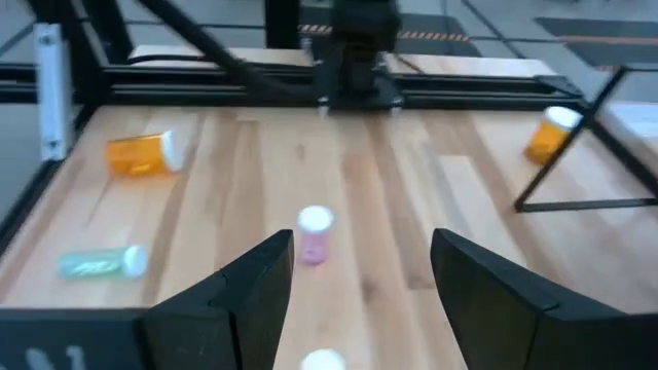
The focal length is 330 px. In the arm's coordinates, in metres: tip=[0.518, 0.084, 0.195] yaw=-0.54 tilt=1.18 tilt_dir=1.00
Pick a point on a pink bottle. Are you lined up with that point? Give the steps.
Pink bottle: pixel (313, 235)
Where the gripper would land if lowered straight down: below the image
Error right in the image ≈ -0.018 m
Error up in the image ≈ 0.110 m
Image right, in the arm's axes = (cos(yaw), sin(yaw)) = (cos(-0.54), sin(-0.54)) = (0.858, -0.514)
Image up, in the arm's axes = (-sin(yaw), cos(yaw)) = (0.514, 0.858)
Move = error right · image right + error up · image up = -0.018 · (0.858, -0.514) + 0.110 · (0.514, 0.858) = (0.041, 0.104) m
Target = tip + move = (0.518, 0.084) + (0.041, 0.104) = (0.559, 0.188) m
Length of the move = √(0.041² + 0.104²) = 0.112 m
Lined up (within 0.02 m)? 0.112 ≥ 0.02, so no
